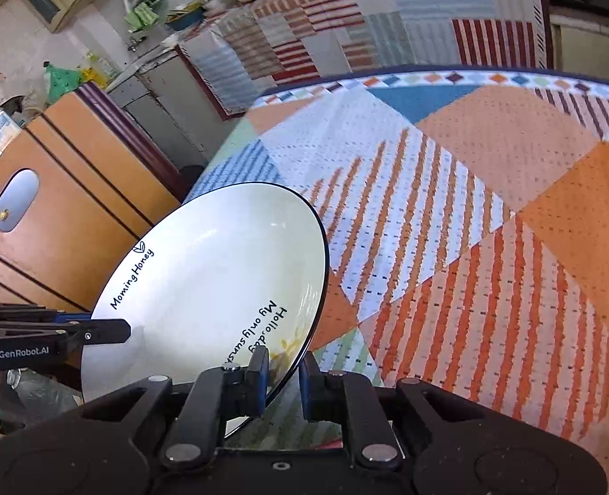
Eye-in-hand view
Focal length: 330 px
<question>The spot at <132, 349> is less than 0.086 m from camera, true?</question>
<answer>No.</answer>
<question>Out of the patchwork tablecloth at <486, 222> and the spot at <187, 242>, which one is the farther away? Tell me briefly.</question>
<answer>The spot at <187, 242> is the more distant one.</answer>
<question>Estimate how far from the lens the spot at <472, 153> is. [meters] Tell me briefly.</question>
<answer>Maybe 0.221 m.</answer>
